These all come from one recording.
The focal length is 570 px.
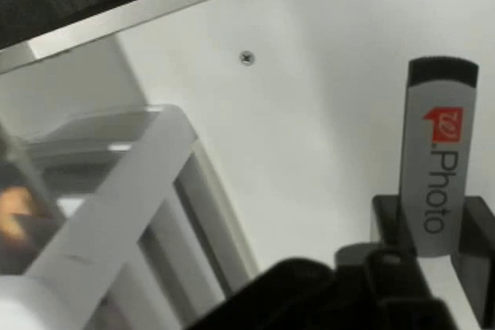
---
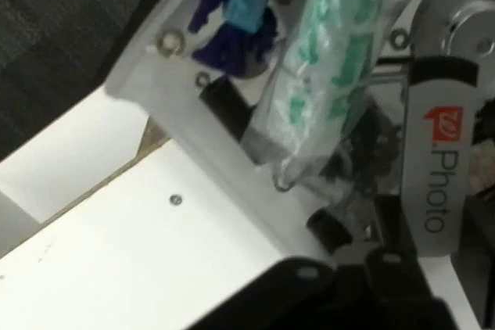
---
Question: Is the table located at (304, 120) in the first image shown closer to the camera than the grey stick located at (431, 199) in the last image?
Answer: no

